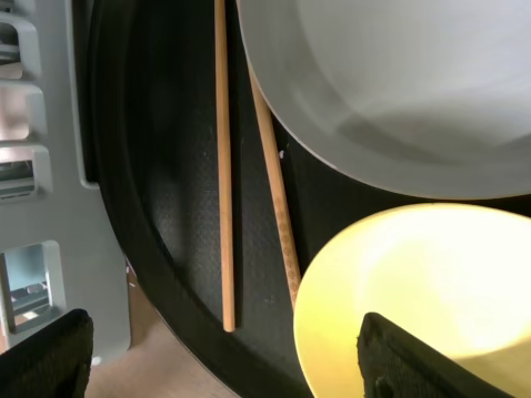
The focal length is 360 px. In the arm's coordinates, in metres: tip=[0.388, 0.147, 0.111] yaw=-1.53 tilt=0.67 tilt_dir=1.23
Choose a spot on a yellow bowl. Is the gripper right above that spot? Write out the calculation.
Yellow bowl: at (464, 271)
Going straight down, the gripper lands at: (321, 257)
Offset right in the picture ~ 0.048 m
Offset up in the picture ~ -0.008 m
Picture right, in the arm's axes = (cos(yaw), sin(yaw)) = (cos(-1.53), sin(-1.53)) = (0.041, -0.999)
Picture up, in the arm's axes = (-sin(yaw), cos(yaw)) = (0.999, 0.041)
Move = offset right * picture right + offset up * picture up = 0.048 * (0.041, -0.999) + (-0.008) * (0.999, 0.041) = (-0.006, -0.048) m
Target = tip + move = (0.388, 0.147) + (-0.006, -0.048) = (0.382, 0.099) m
Distance to move = sqrt((-0.006)**2 + (-0.048)**2) = 0.048 m
Lined up (within 0.02 m)? 0.048 >= 0.02, so no
